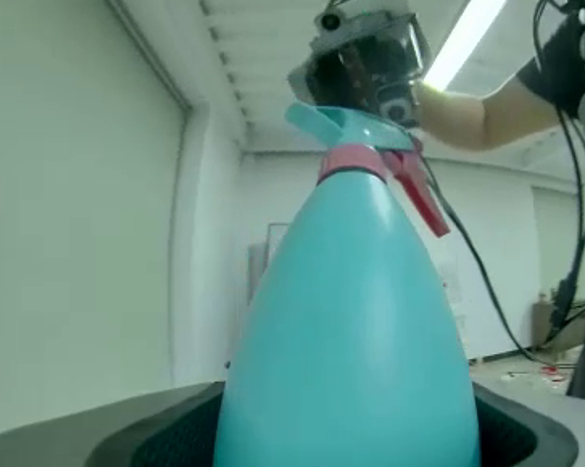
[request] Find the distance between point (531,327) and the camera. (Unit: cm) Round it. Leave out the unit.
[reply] 223
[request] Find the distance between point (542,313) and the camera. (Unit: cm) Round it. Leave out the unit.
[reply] 208
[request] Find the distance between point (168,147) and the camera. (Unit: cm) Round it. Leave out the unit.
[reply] 180
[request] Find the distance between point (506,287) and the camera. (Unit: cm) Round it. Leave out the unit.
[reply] 237
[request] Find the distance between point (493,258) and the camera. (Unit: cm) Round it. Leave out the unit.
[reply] 246
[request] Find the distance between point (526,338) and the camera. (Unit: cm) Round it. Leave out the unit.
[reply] 222
